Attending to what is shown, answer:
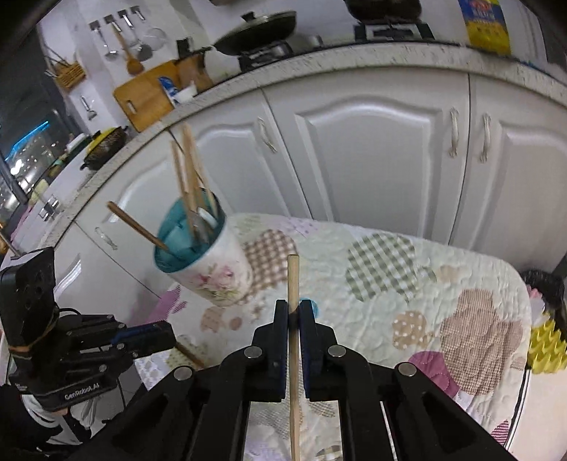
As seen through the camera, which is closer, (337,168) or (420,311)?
(420,311)

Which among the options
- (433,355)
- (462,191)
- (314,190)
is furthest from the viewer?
(314,190)

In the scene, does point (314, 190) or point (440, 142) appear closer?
point (440, 142)

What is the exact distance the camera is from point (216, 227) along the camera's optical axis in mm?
266

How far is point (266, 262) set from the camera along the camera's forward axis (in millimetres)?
360

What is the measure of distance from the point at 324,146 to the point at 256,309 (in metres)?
0.40

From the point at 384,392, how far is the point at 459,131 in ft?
1.53

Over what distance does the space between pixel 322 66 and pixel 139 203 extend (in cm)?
68.8

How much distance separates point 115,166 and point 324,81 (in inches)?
25.10

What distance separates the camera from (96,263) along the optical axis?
0.54m

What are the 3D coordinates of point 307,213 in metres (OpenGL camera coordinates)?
(0.080, 0.055, -0.744)

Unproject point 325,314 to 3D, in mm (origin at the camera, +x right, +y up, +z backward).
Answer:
(53, -104, -263)

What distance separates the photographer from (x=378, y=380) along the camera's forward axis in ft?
0.20

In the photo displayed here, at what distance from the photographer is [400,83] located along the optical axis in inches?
12.19

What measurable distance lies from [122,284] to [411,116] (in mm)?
951

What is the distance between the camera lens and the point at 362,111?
39.8 centimetres

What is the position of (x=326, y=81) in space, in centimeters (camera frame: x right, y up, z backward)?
(8.4, 30.4, -38.0)

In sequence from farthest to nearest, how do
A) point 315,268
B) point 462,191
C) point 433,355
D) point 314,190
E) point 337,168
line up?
point 314,190, point 337,168, point 462,191, point 315,268, point 433,355

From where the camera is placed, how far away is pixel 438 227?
0.51m

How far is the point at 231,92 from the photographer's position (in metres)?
0.47

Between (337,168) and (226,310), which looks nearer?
(226,310)

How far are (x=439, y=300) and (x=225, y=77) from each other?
131.5 centimetres

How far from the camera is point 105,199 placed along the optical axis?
1.813 feet
